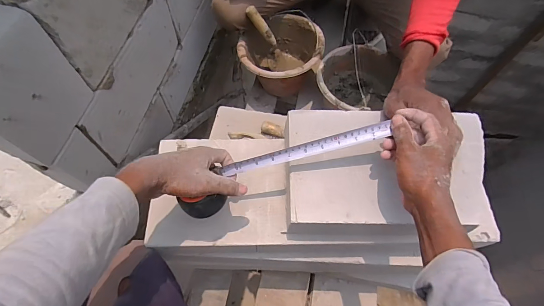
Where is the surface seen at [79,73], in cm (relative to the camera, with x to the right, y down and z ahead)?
(-33.8, -13.9, 54.0)

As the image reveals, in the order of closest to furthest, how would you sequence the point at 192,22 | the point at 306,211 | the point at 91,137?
the point at 306,211 < the point at 91,137 < the point at 192,22

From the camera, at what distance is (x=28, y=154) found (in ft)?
1.585

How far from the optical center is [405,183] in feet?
1.307

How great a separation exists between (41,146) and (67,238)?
304mm

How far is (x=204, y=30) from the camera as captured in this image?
1065mm

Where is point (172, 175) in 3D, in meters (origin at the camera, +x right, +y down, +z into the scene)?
(-0.121, 0.027, 0.379)

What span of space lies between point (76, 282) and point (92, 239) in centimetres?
3.8

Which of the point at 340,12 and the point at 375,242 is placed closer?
the point at 375,242

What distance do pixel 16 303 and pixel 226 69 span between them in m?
1.349

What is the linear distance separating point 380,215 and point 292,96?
60.6 cm

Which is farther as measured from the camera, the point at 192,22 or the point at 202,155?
the point at 192,22

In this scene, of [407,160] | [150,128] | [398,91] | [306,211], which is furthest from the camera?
[150,128]

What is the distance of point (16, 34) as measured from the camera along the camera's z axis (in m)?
0.409

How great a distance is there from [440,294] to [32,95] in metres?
0.601

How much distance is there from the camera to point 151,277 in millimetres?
478

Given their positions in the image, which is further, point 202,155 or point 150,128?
point 150,128

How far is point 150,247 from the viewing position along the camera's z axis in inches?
20.20

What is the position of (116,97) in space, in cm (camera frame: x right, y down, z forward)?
(-33.2, -11.8, 66.0)

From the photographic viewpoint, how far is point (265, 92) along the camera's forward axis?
102.1 centimetres

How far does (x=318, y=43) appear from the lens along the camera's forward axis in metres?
0.908

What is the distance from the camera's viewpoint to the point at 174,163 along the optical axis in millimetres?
387

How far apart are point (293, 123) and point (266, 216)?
166 mm
